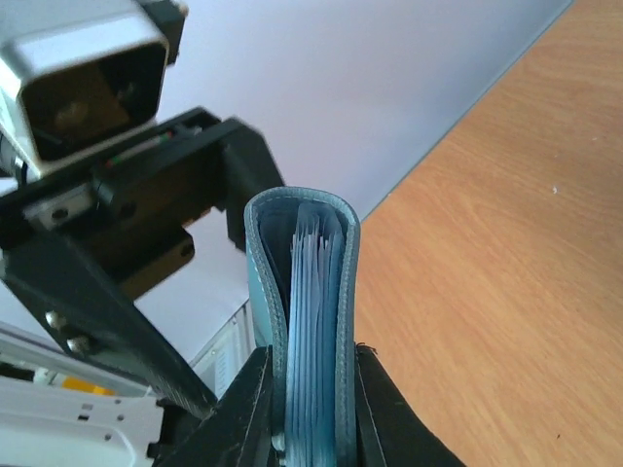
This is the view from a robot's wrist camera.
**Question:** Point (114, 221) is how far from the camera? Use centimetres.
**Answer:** 14.7

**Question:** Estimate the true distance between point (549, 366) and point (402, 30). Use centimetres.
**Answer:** 45.7

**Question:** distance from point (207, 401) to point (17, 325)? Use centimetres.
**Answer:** 60.9

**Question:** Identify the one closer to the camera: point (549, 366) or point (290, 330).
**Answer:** point (290, 330)

